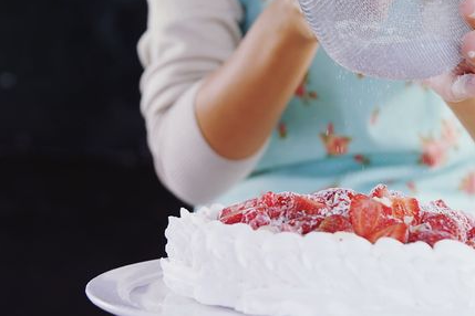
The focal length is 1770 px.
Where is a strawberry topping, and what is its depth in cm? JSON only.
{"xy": [361, 216], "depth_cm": 126.2}
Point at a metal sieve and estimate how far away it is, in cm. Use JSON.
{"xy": [384, 18], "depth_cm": 127.2}
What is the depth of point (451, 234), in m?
1.268
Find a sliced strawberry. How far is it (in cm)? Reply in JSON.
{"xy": [427, 235], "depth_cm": 126.3}
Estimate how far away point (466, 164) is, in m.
1.699
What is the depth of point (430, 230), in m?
1.269
